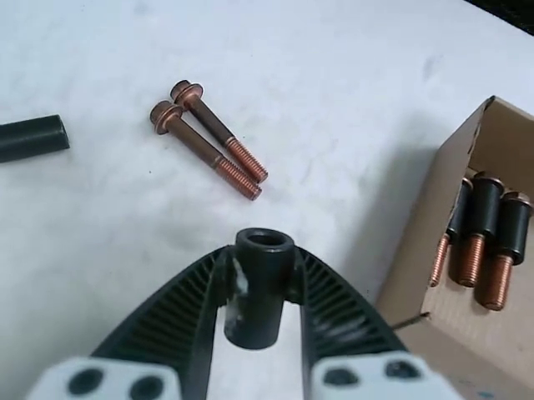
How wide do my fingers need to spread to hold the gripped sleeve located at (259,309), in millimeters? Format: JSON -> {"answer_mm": 19}
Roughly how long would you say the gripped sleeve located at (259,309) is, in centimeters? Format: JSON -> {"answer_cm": 4.1}
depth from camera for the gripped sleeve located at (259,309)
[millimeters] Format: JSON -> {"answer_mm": 122}
